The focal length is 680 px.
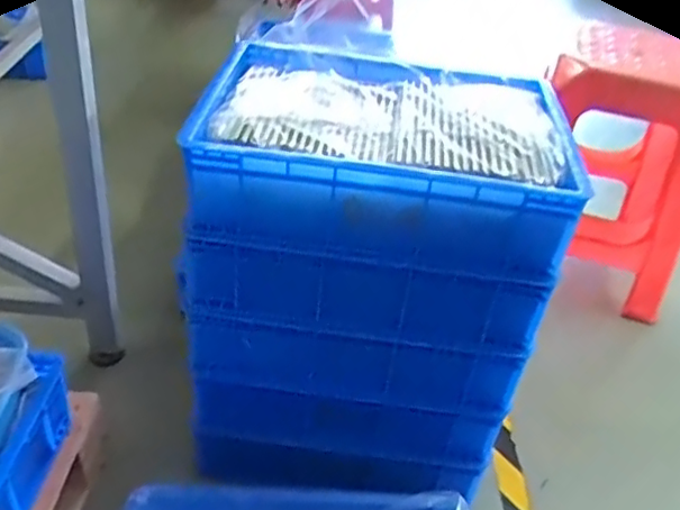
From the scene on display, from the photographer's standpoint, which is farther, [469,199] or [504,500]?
[504,500]

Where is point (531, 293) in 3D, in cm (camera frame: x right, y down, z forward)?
(21.0, 4.3, 75.2)

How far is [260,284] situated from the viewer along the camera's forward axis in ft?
2.532

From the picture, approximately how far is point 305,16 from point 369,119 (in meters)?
0.186

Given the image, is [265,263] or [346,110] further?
[346,110]

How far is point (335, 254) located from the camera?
0.749 metres

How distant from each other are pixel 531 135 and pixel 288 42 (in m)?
0.341

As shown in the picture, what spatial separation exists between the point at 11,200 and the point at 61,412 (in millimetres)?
1951

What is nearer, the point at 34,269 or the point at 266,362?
the point at 266,362

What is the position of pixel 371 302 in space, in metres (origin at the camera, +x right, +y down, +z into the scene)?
(0.036, 0.055, 0.783)

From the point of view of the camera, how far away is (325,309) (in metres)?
0.789

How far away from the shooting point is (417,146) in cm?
78.5

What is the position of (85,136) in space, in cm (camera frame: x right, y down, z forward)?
(-33.7, -15.8, 90.9)

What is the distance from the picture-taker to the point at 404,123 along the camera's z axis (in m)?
0.830

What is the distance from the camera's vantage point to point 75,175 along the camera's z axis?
94.6 cm

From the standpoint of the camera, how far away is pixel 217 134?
74.8cm

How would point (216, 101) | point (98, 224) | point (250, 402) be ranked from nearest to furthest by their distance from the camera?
point (216, 101) < point (250, 402) < point (98, 224)

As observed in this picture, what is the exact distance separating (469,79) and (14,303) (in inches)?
31.12

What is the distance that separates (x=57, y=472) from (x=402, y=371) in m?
0.445

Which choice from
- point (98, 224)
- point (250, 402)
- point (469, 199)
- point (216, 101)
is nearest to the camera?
point (469, 199)

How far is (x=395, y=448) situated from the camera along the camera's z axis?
912 millimetres

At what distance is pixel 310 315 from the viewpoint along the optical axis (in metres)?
0.794

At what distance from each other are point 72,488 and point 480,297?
1.882ft
